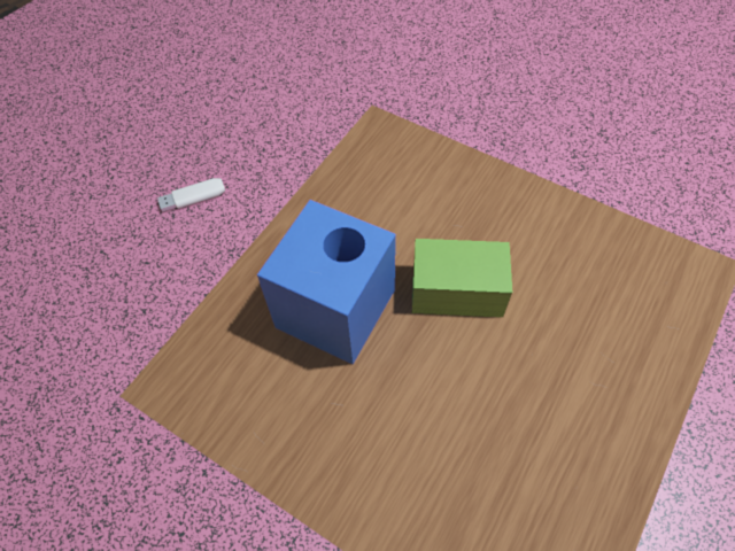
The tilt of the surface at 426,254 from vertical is 90°.
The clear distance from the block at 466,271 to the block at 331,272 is 1.3cm.
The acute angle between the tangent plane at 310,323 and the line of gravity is 0°.
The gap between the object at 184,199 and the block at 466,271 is 16.5cm.
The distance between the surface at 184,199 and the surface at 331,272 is 17.8cm.
